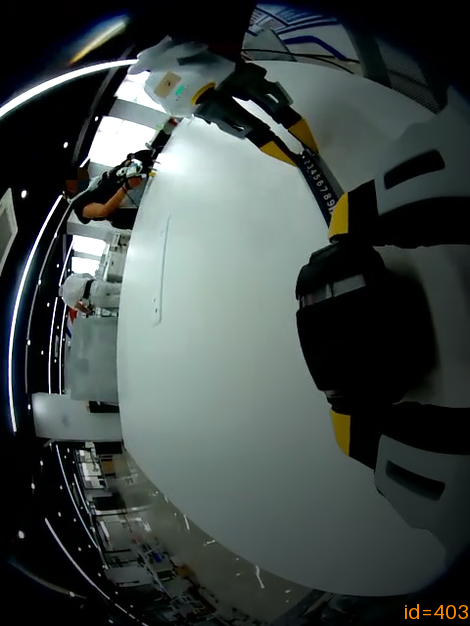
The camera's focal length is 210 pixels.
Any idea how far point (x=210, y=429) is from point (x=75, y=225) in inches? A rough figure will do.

The distance from point (x=210, y=429) to point (x=75, y=225) is 257 inches.

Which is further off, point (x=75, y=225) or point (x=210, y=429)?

As for point (x=75, y=225) and point (x=210, y=429), the farther away is point (x=75, y=225).

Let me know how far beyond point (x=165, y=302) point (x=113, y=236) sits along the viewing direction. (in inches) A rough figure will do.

How much farther point (x=113, y=236) is than point (x=165, y=302) from the camera: 156 inches.

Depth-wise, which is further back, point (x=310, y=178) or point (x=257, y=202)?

For point (x=310, y=178) versus point (x=257, y=202), the deeper object is point (x=257, y=202).

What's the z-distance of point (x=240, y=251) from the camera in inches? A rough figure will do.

In camera coordinates, point (x=240, y=251) has a depth of 10 inches.

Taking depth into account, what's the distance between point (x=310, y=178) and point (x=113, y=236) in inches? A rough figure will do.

The direct distance between point (x=310, y=178) and point (x=113, y=236) works out to 226 inches.

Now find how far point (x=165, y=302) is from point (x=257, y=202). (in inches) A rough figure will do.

The real-world distance between point (x=257, y=202) and point (x=165, y=302) is approximately 11 inches.

